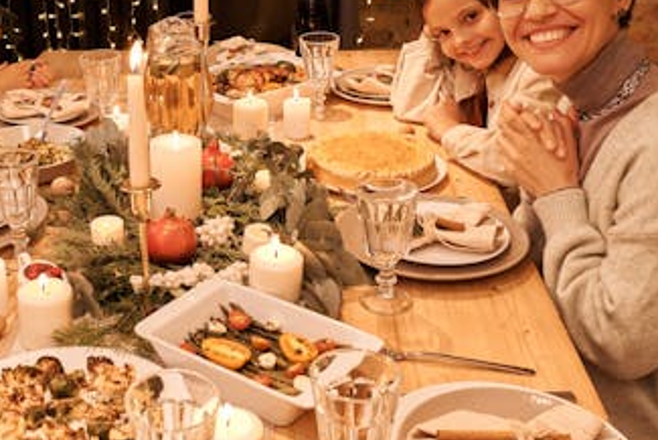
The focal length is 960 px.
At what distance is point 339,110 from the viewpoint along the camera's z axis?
7.98 ft

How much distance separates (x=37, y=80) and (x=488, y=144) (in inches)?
46.6

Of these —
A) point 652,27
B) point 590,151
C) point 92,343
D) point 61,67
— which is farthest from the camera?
point 652,27

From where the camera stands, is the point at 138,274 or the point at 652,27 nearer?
the point at 138,274

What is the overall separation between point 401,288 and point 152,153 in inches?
17.9

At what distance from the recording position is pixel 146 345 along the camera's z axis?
1.33 meters

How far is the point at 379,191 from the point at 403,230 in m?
0.07

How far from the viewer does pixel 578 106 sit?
69.3 inches

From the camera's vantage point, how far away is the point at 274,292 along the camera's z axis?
1.44 m

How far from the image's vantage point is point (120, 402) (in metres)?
1.21

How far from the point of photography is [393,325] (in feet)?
4.88

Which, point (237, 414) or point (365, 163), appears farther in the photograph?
point (365, 163)

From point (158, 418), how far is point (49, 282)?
0.42 m

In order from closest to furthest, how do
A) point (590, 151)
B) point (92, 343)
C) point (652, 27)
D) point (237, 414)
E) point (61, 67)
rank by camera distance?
point (237, 414) → point (92, 343) → point (590, 151) → point (61, 67) → point (652, 27)

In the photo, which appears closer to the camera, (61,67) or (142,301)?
(142,301)

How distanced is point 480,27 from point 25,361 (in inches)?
53.0

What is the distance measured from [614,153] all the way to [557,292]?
0.79 ft

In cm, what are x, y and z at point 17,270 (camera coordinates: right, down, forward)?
(-52, 9, 157)

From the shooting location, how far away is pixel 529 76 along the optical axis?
6.91 ft

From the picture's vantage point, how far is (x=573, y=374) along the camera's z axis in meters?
1.38

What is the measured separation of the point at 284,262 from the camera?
4.70 feet

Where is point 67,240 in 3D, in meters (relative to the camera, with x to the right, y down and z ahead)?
(-0.42, 0.04, 1.53)

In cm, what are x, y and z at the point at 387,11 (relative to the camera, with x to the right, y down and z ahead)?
(27, -98, 457)
